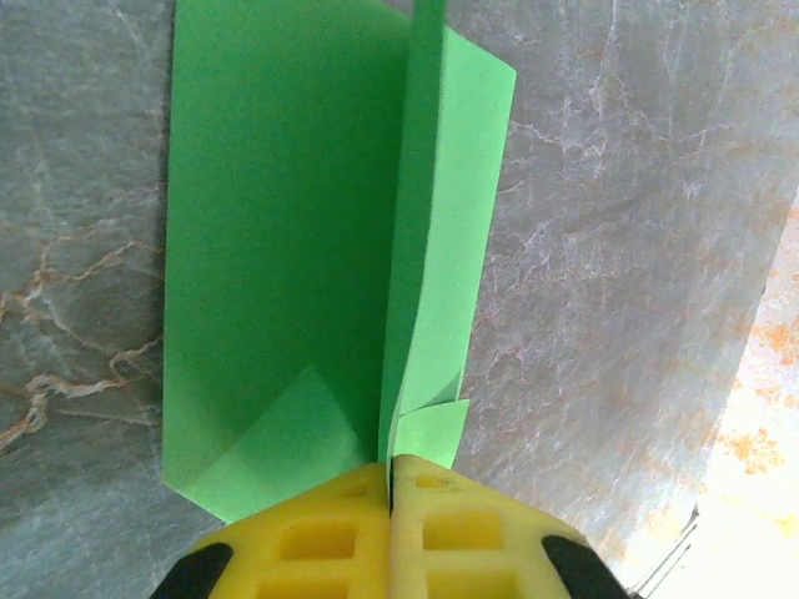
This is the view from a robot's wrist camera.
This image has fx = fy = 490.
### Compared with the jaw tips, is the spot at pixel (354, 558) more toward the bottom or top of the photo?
Bottom

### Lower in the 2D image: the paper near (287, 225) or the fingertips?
The fingertips

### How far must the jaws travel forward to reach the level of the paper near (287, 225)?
2.9 cm

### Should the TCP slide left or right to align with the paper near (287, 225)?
Left

